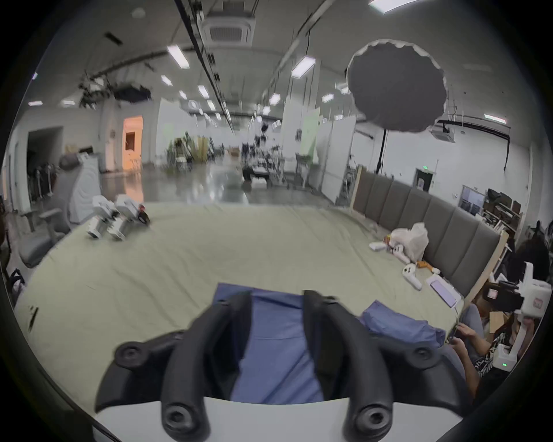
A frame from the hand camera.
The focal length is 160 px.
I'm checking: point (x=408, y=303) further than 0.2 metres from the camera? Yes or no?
Yes
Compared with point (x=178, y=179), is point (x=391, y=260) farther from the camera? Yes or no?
No
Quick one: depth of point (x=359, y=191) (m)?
1.22 metres
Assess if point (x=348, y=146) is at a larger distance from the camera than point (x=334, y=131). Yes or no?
No
